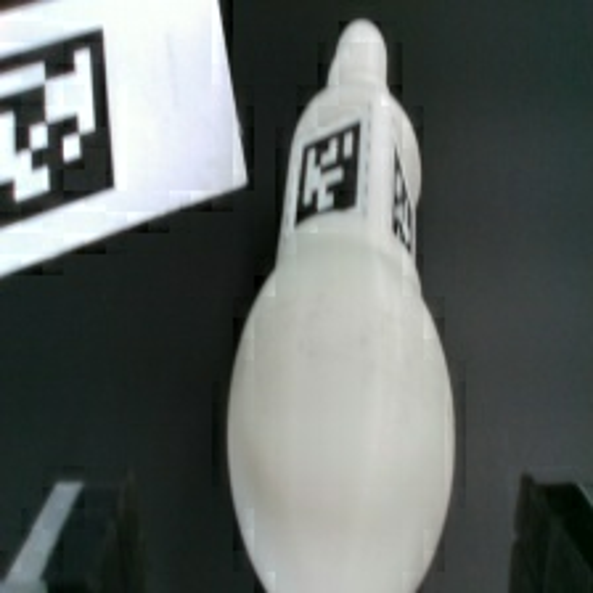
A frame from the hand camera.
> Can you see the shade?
No
